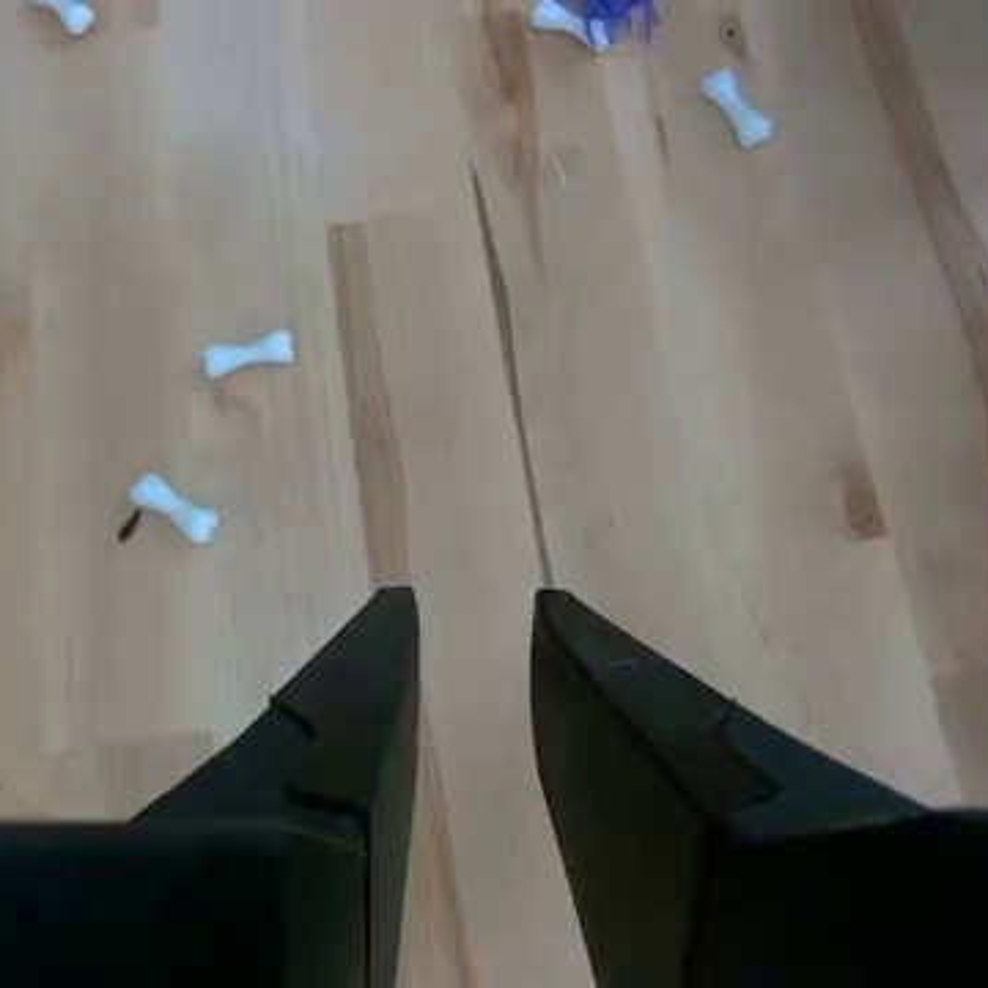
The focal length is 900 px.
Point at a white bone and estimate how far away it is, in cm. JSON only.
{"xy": [196, 520], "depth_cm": 23.3}
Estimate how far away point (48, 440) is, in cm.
24.4
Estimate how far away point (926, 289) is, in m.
0.24
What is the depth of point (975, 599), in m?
0.22
